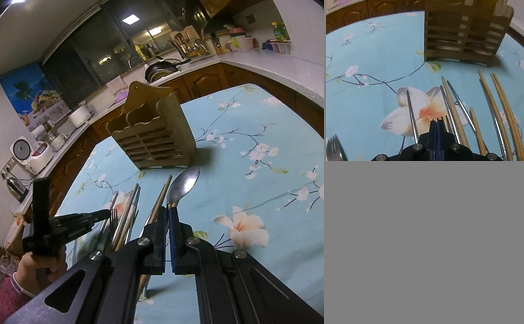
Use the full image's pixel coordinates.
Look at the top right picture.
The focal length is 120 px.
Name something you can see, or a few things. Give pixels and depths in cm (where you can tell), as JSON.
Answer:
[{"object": "loose fork", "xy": [337, 156]}, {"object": "wooden holder", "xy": [464, 30], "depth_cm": 17.6}, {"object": "floral tablecloth", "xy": [368, 59], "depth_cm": 22.5}, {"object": "chopsticks", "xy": [509, 116], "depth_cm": 14.6}]

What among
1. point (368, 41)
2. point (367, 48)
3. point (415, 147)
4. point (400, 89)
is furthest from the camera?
point (368, 41)

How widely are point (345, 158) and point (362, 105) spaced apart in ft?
0.268

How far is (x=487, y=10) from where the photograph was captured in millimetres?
141

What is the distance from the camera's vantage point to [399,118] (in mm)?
147

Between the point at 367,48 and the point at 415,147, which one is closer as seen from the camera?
the point at 415,147

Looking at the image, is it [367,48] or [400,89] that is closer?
[400,89]

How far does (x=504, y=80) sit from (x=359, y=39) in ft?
1.236

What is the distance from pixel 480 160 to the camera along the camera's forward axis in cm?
6.0

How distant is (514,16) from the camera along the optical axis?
1.938ft

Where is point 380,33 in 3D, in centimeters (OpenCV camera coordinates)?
(-13.0, -13.7, 30.6)

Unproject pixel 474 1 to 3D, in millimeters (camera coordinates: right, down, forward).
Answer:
(68, -119, 135)

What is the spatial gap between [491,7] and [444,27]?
83 millimetres

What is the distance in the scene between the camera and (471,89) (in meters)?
0.182

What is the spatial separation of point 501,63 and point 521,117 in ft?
0.462

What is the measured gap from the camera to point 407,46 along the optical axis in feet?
0.842

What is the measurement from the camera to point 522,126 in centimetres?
13.4

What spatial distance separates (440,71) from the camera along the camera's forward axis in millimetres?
207
